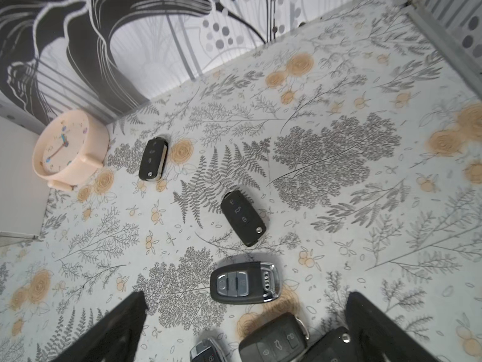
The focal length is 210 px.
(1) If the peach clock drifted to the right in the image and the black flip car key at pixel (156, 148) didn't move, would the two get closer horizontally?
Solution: Yes
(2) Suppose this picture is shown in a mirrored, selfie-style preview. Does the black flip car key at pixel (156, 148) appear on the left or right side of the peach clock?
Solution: Left
